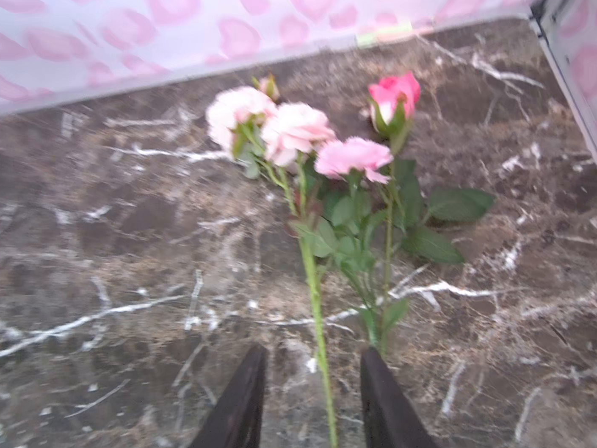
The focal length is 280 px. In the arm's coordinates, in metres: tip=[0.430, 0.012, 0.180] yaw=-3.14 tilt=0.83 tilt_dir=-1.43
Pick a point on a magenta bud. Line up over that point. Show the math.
Magenta bud: at (394, 94)
Going straight down, the gripper lands at: (340, 332)
Offset right in the image ≈ 0.061 m
Offset up in the image ≈ 0.207 m
Image right, in the arm's axes = (cos(yaw), sin(yaw)) = (cos(-3.14), sin(-3.14)) = (-1.000, -0.002)
Image up, in the arm's axes = (-sin(yaw), cos(yaw)) = (0.002, -1.000)
Move = offset right · image right + offset up · image up = 0.061 · (-1.000, -0.002) + 0.207 · (0.002, -1.000) = (-0.061, -0.207) m
Goal = tip + move = (0.430, 0.012) + (-0.061, -0.207) = (0.369, -0.195) m
Length of the move = √((-0.061)² + (-0.207)²) = 0.216 m
Lined up before the move (within 0.02 m)? 0.216 ≥ 0.02, so no
